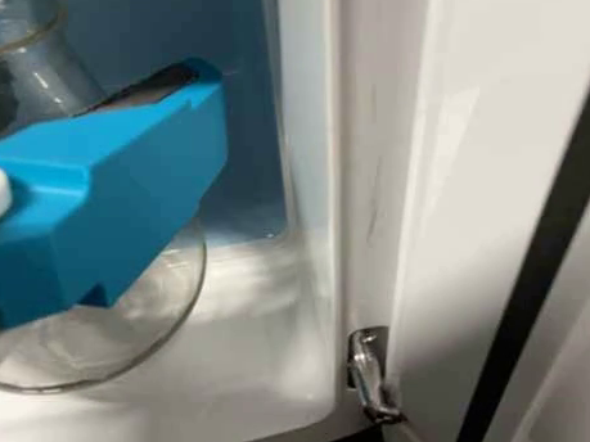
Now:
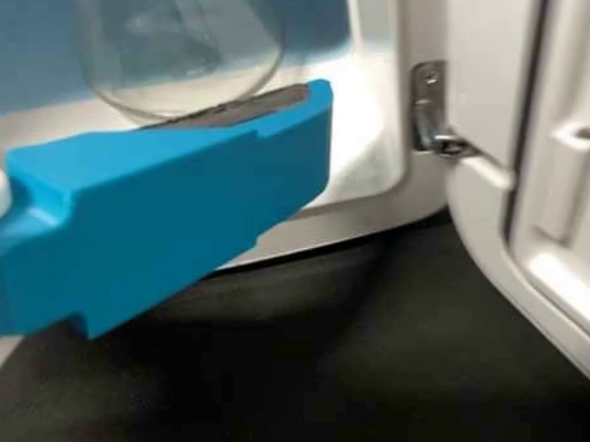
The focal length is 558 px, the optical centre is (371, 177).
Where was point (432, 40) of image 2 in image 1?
[373, 308]
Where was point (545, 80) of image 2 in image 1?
[490, 425]
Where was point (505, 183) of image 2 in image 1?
out of view
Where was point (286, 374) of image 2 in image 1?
out of view
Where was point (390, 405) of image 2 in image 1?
out of view
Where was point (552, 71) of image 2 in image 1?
[497, 423]
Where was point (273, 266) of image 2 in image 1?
out of view
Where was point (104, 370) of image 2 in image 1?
out of view
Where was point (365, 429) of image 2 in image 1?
out of view
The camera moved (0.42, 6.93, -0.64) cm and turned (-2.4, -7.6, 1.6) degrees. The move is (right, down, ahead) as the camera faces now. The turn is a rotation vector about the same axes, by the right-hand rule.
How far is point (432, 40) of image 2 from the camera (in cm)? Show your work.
Same point in image 1: (373, 308)
Lens distortion: small
Without the rotation = (373, 308) rotated by (2.4, 7.6, -1.6) degrees = (450, 284)
Parallax in y = 284 - 40 = 244 px
Pixels from centre = 284 - 177 = 107 px
Depth = (focal length * move down - pixels from centre * move ahead) / parallax = (558 * 6.93 - 107 * (-0.64)) / 244 = (3866.94 - (-68.48)) / 244 = 3935.42 / 244 = 16.1 cm
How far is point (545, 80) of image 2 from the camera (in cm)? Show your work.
Same point in image 1: (490, 425)
Lens distortion: small
Without the rotation = (490, 425) rotated by (2.4, 7.6, -1.6) degrees = (574, 402)
Parallax in y = 402 - 80 = 322 px
Pixels from centre = 402 - 177 = 225 px
Depth = (focal length * move down - pixels from centre * move ahead) / parallax = (558 * 6.93 - 225 * (-0.64)) / 322 = (3866.94 - (-144)) / 322 = 4010.94 / 322 = 12.5 cm
